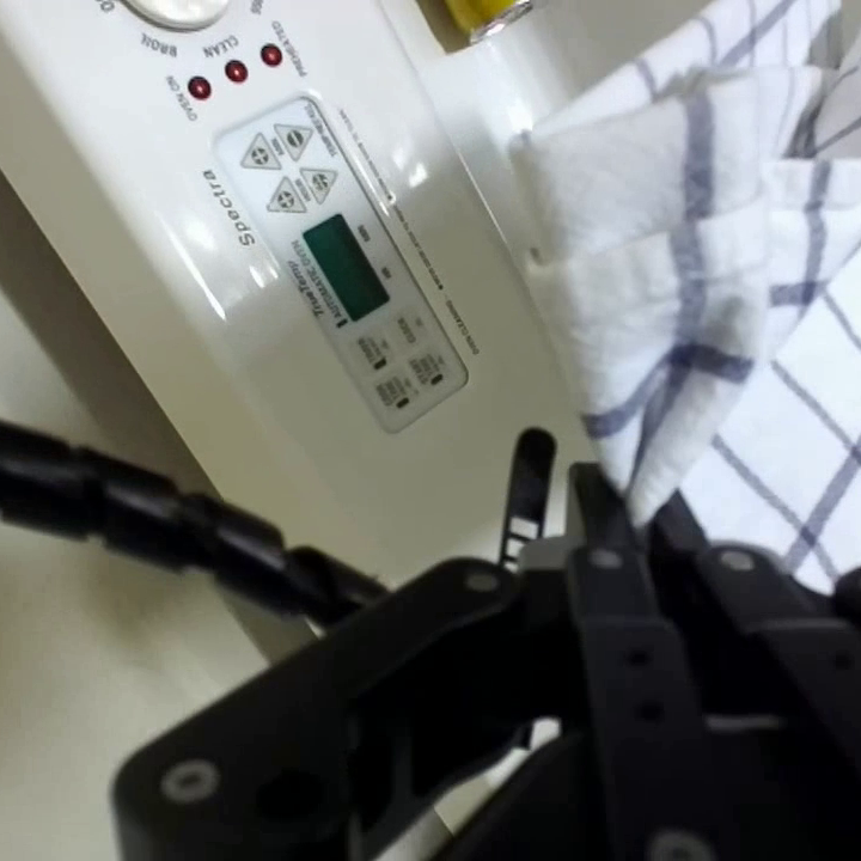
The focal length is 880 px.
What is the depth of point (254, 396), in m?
0.369
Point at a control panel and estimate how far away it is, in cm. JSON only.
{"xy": [358, 263], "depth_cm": 39.3}
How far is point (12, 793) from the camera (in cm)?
45.3
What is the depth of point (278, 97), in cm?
37.3
